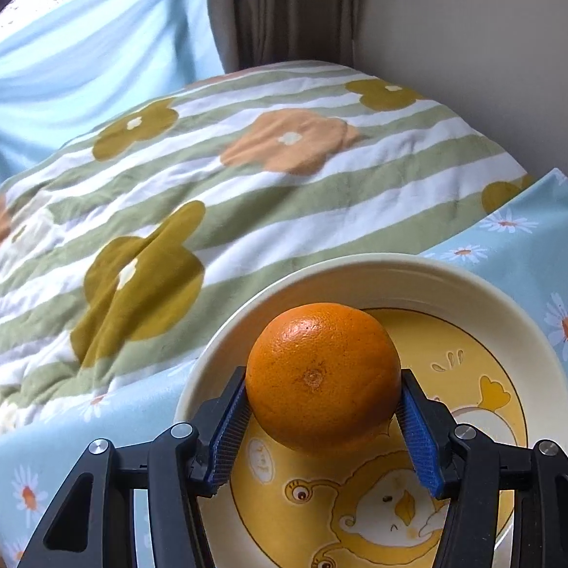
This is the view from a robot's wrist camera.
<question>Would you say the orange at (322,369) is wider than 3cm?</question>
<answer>yes</answer>
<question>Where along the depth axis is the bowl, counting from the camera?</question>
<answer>roughly 10.5cm</answer>
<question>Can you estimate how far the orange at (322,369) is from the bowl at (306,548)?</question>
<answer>roughly 10.0cm</answer>
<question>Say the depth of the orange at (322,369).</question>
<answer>roughly 8.9cm</answer>
